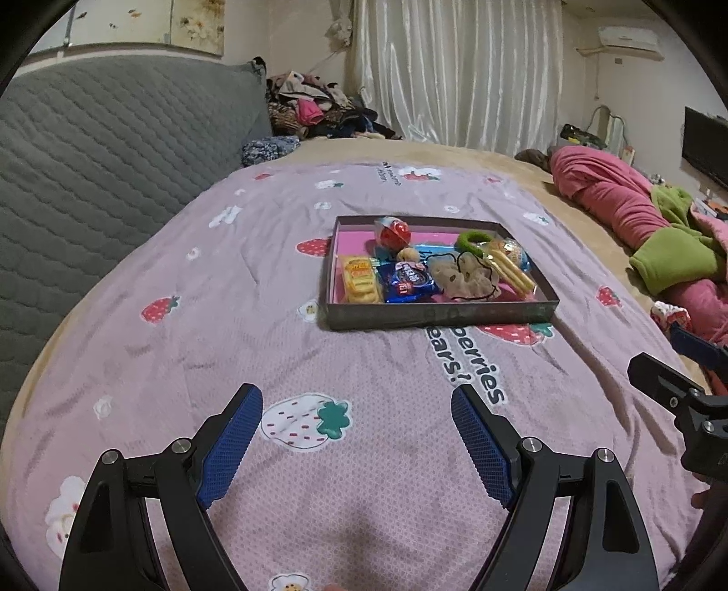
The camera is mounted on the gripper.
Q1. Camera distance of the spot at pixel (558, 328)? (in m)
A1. The spot at pixel (558, 328) sits about 0.309 metres away.

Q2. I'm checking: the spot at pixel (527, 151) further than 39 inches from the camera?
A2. yes

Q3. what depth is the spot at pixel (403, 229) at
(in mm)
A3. About 399 millimetres from the camera.

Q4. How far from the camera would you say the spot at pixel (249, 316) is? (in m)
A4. The spot at pixel (249, 316) sits about 0.317 metres away.

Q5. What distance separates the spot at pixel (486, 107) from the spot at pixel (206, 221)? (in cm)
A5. Roughly 276.4 centimetres in a straight line.

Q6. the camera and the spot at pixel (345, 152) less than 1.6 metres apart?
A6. yes

